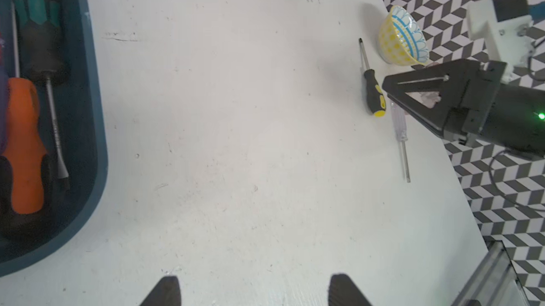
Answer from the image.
### Would the handle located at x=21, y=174 be cut away before the middle if you cropped the photo bit by bit from its right side?
no

### Which half of the frame is the better place to drop a tool that must not touch the handle, left or right?
right

